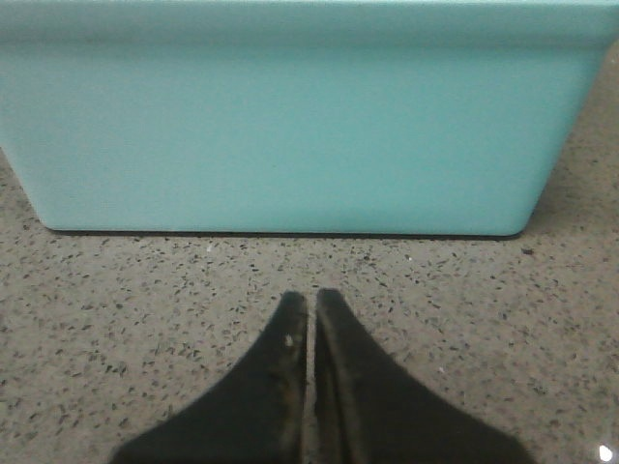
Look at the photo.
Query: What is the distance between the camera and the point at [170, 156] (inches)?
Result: 7.3 inches
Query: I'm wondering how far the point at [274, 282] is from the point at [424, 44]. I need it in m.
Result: 0.103 meters
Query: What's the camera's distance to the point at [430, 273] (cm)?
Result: 19.6 centimeters
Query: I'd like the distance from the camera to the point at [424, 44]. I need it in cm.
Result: 15.7 centimeters
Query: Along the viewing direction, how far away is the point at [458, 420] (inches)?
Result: 2.4 inches
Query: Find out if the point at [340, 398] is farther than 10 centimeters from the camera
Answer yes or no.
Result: No
